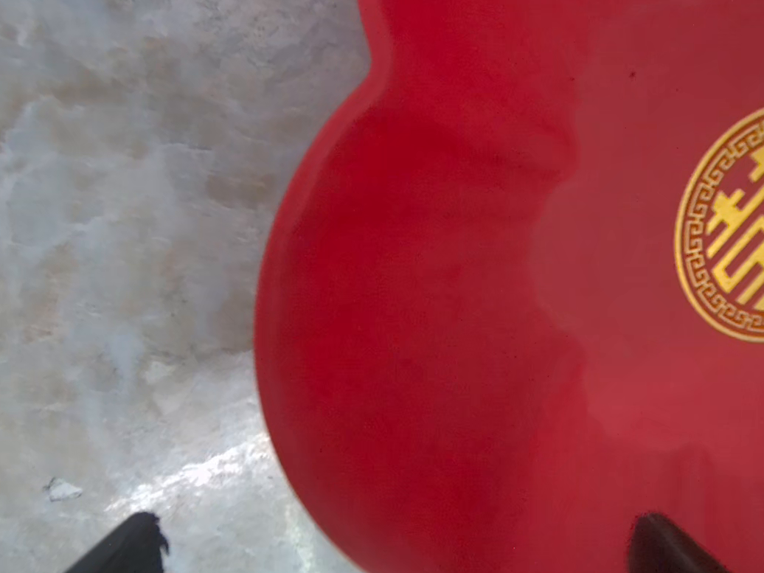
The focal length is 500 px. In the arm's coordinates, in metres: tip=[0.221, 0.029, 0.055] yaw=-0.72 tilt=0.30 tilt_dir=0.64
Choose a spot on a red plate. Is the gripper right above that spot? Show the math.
Red plate: at (492, 199)
Where the gripper would land: (398, 423)
Gap right in the picture ≈ 0.022 m
Gap up in the picture ≈ 0.059 m
Picture right, in the arm's axes = (cos(yaw), sin(yaw)) = (cos(-0.72), sin(-0.72)) = (0.752, -0.659)
Picture up, in the arm's axes = (-sin(yaw), cos(yaw)) = (0.659, 0.752)
Move = gap right × picture right + gap up × picture up = 0.022 × (0.752, -0.659) + 0.059 × (0.659, 0.752) = (0.055, 0.030) m
New position = tip + move = (0.221, 0.029) + (0.055, 0.030) = (0.276, 0.059) m
Distance to move = √(0.055² + 0.030²) = 0.063 m
Lined up (within 0.02 m)? 0.063 ≥ 0.02, so no
